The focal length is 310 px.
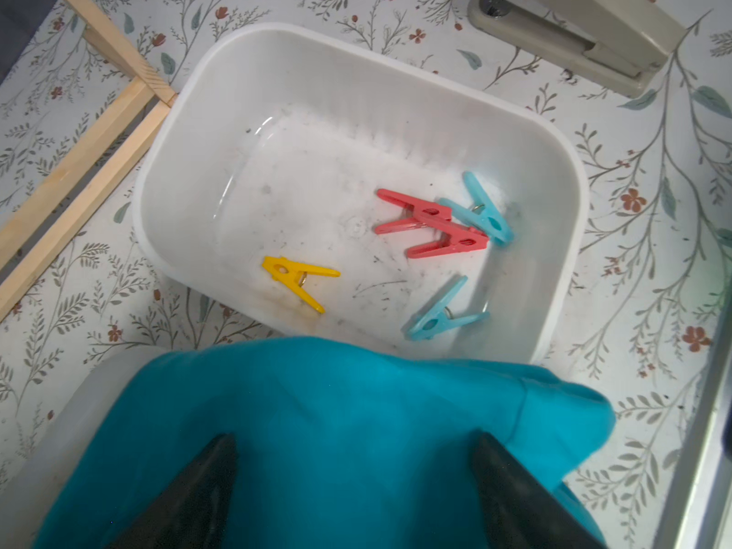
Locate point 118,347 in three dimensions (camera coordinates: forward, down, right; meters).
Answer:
(0.253, 0.058, -0.212)

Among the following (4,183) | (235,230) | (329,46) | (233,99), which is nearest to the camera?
(329,46)

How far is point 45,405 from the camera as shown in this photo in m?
0.25

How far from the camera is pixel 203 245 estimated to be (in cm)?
21.9

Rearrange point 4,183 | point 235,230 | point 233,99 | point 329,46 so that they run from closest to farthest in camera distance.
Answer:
1. point 329,46
2. point 233,99
3. point 235,230
4. point 4,183

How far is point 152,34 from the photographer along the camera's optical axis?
32.5 centimetres

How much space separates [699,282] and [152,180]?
35.6 centimetres

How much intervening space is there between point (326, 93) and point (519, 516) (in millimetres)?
245

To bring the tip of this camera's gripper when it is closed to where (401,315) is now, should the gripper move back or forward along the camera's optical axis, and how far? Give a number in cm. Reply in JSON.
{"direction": "forward", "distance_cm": 12.8}

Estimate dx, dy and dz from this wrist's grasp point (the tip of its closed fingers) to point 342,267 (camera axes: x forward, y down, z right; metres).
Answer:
(0.136, -0.055, -0.014)

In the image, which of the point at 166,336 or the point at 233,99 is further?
the point at 166,336

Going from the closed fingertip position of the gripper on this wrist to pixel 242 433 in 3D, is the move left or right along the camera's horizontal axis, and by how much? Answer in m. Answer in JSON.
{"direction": "left", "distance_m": 0.031}

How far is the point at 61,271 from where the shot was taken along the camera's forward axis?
0.28 m

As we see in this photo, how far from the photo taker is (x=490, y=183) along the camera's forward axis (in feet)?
0.76

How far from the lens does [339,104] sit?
0.23 m

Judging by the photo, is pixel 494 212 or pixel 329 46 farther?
pixel 494 212

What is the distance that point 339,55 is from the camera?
0.20 m

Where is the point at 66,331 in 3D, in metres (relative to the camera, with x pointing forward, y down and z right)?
(0.261, 0.047, -0.267)

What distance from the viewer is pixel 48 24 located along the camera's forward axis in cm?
34.8

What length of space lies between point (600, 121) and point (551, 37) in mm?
75

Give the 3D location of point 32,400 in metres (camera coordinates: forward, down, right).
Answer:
(0.251, 0.102, -0.287)

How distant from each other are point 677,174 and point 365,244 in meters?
0.23

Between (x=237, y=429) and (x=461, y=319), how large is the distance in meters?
0.16

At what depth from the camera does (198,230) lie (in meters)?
0.22

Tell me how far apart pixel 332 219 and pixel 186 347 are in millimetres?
154

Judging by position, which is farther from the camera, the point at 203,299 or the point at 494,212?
the point at 203,299

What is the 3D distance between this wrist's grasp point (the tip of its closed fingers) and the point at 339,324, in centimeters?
12.9
